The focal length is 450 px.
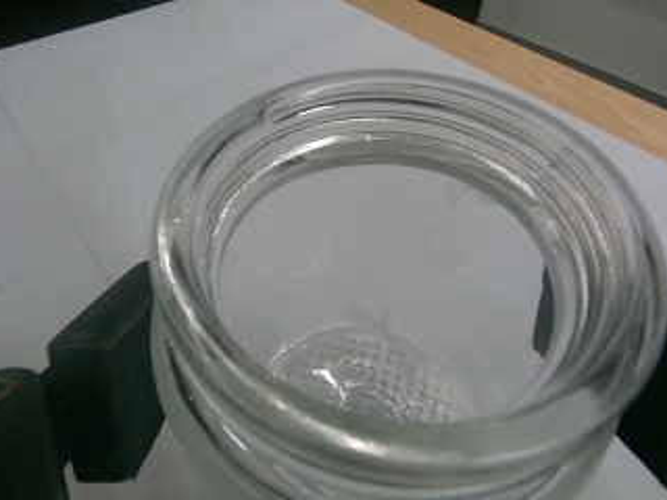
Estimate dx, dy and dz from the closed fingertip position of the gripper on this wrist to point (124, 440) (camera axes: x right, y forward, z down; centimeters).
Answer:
(-4.0, -4.4, 2.3)

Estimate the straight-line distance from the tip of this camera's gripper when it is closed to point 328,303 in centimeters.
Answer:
9.5

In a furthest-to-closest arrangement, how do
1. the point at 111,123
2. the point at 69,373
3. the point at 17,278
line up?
the point at 111,123 > the point at 17,278 > the point at 69,373

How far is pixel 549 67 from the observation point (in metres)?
0.39

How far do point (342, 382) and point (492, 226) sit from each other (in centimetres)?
11.1

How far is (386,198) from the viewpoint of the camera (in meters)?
0.24

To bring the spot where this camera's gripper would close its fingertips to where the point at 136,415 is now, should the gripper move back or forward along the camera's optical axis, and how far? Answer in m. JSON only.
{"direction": "back", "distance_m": 0.040}

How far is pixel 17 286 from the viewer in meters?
0.21

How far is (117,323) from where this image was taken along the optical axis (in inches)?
2.69

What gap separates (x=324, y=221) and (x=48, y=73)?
0.26 metres

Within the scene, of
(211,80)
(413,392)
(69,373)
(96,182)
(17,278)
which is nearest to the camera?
(69,373)

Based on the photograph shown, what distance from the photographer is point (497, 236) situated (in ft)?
0.74

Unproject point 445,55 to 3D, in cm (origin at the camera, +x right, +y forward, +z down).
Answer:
(9.0, 36.2, -15.6)

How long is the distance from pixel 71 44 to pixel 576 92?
406 millimetres

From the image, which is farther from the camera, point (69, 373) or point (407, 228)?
point (407, 228)

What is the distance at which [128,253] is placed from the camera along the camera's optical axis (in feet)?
0.74

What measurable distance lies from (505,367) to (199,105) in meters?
0.25

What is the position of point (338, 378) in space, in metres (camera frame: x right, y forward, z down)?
(0.002, 0.179, 0.051)

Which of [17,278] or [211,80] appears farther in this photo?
[211,80]

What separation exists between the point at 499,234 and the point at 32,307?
8.80 inches

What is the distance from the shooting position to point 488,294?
0.697ft

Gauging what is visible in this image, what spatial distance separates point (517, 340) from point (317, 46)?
0.28 m

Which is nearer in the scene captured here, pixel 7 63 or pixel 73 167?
pixel 73 167

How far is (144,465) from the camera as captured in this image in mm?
163

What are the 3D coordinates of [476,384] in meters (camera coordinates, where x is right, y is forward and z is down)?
(0.058, 0.185, 0.055)

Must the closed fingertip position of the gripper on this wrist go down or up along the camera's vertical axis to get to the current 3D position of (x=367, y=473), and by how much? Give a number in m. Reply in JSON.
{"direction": "down", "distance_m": 0.021}

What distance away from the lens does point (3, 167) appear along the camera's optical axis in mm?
266
